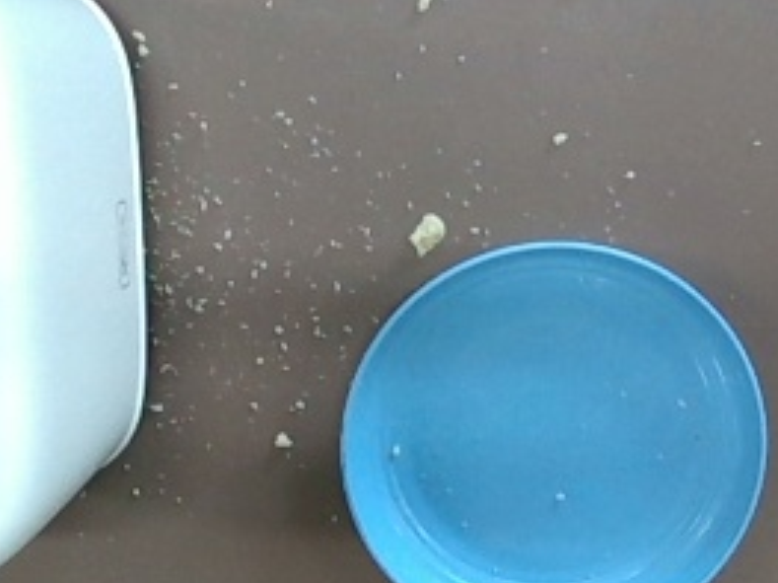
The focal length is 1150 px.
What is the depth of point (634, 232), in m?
0.538
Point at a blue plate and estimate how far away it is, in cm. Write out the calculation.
Position in the image: (557, 442)
Endpoints: (344, 445), (764, 445)
Apparent size = 764 − 344 = 420 px
Actual size ≈ 19.6 cm
Depth = focal length × actual size ÷ apparent size = 1150 × 19.6 ÷ 420 = 53.7 cm
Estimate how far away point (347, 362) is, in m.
0.546
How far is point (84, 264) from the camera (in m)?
0.440
